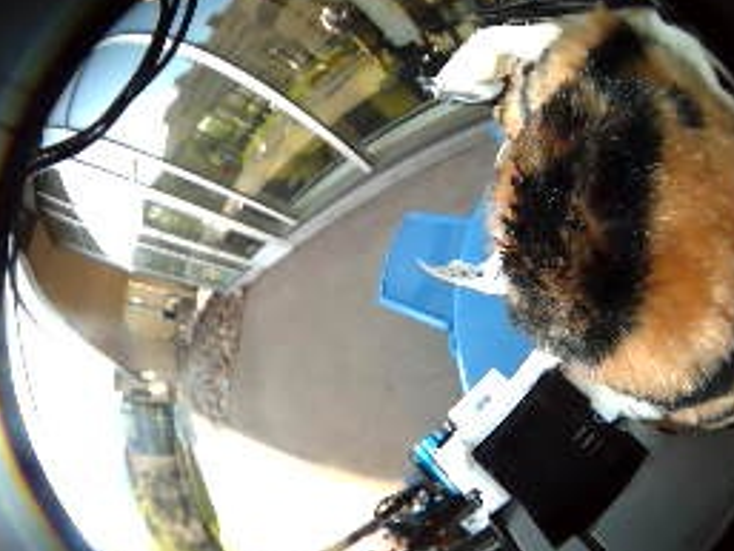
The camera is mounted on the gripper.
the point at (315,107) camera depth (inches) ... 52
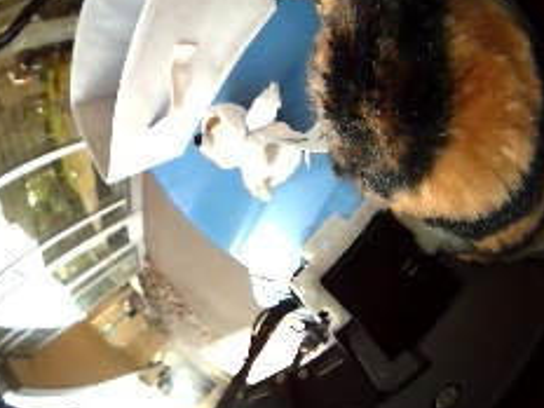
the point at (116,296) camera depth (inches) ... 144
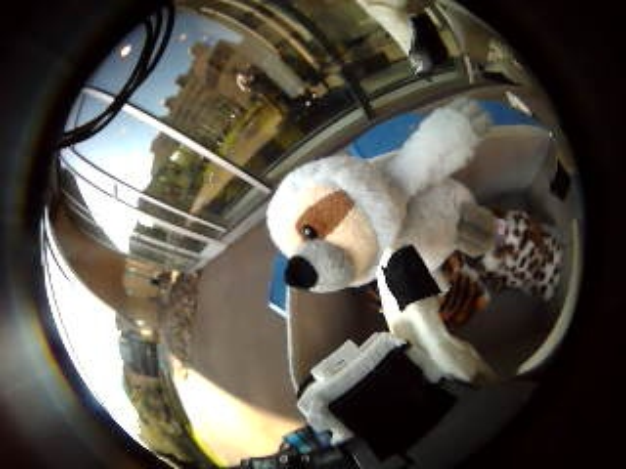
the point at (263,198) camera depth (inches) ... 66
